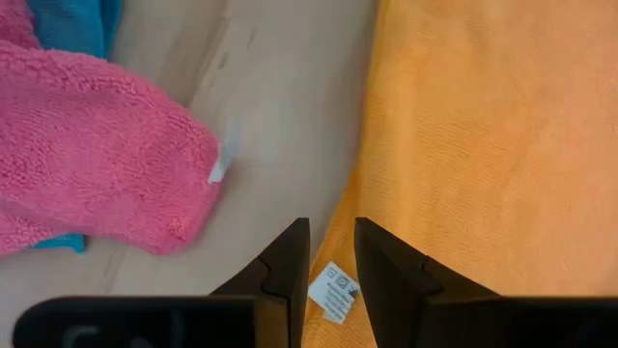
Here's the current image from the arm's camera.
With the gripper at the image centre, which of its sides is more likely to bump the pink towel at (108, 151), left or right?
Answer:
Left
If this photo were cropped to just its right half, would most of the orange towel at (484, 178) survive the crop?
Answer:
Yes
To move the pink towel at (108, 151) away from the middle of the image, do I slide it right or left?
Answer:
Left
